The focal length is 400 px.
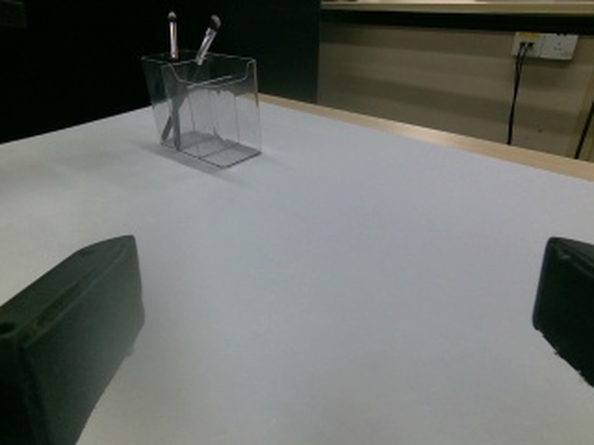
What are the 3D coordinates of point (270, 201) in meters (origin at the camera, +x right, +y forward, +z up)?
(-0.024, 0.361, 0.019)

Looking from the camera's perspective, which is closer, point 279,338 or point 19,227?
point 279,338

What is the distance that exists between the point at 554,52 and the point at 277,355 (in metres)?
1.430

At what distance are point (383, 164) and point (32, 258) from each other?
1.058 feet

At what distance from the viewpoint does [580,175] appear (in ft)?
1.385

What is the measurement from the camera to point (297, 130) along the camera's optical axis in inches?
20.35

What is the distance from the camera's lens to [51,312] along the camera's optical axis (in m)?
0.061

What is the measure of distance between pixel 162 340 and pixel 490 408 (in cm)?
17.2

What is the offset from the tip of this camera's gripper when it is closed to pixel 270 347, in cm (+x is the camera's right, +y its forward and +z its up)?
(-2.4, 10.8, -6.2)

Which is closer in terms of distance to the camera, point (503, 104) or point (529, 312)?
point (529, 312)

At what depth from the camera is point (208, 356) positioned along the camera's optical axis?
0.711 ft

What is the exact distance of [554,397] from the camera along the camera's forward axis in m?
0.186

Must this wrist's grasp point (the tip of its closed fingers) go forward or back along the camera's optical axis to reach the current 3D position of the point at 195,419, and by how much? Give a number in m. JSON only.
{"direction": "forward", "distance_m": 0.074}

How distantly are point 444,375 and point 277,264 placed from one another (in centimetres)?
12.9

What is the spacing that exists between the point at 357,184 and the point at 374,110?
1443 millimetres

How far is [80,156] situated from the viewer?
0.472 metres

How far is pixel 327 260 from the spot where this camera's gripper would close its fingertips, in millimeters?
173

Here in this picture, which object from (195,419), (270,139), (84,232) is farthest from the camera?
(270,139)

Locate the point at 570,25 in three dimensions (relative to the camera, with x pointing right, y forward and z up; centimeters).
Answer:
(60.9, 88.5, 44.1)

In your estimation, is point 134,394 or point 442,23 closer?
point 134,394

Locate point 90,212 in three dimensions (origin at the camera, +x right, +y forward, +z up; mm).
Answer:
(-183, 357, 9)

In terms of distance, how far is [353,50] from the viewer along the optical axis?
1.667m

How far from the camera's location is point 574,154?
132.8 centimetres

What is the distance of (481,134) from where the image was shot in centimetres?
148.4

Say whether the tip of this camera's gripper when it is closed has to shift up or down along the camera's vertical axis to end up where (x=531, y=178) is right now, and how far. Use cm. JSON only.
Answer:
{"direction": "up", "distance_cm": 4.7}

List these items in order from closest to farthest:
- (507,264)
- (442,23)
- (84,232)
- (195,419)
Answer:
(195,419) < (507,264) < (84,232) < (442,23)

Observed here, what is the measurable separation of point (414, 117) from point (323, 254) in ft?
4.860
